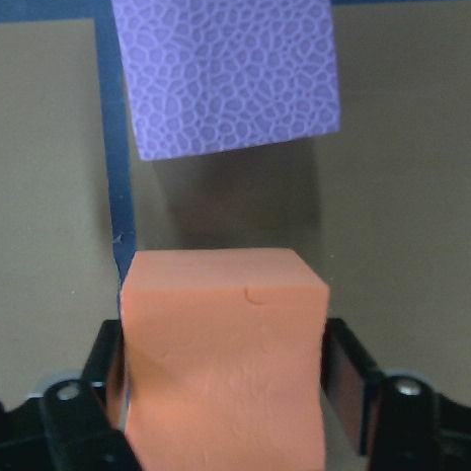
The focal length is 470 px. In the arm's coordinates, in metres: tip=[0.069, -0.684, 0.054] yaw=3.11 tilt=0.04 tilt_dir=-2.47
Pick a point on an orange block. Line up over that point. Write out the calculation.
Orange block: pixel (225, 324)
Where the gripper would land: (223, 341)
Gap right in the picture: about 0.000 m
Gap up in the picture: about 0.014 m
Picture right, in the arm's axes = (cos(yaw), sin(yaw)) = (cos(3.11), sin(3.11)) = (-1.000, 0.032)
Picture up, in the arm's axes = (-sin(yaw), cos(yaw)) = (-0.032, -1.000)
Move = gap right * picture right + gap up * picture up = 0.000 * (-1.000, 0.032) + 0.014 * (-0.032, -1.000) = (0.000, -0.014) m
Goal = tip + move = (0.069, -0.684) + (0.000, -0.014) = (0.069, -0.698) m
Distance to move = sqrt(0.000^2 + (-0.014)^2) = 0.014 m
Lined up before the move (within 0.02 m)? 0.014 < 0.02, so yes
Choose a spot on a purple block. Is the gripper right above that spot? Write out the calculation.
Purple block: pixel (229, 65)
Where the gripper would land: (223, 341)
Gap right in the picture: about 0.001 m
Gap up in the picture: about 0.087 m
Picture right, in the arm's axes = (cos(yaw), sin(yaw)) = (cos(3.11), sin(3.11)) = (-1.000, 0.032)
Picture up, in the arm's axes = (-sin(yaw), cos(yaw)) = (-0.032, -1.000)
Move = gap right * picture right + gap up * picture up = 0.001 * (-1.000, 0.032) + 0.087 * (-0.032, -1.000) = (-0.004, -0.087) m
Goal = tip + move = (0.069, -0.684) + (-0.004, -0.087) = (0.065, -0.771) m
Distance to move = sqrt((-0.004)^2 + (-0.087)^2) = 0.087 m
Lined up (within 0.02 m)? 0.087 >= 0.02, so no
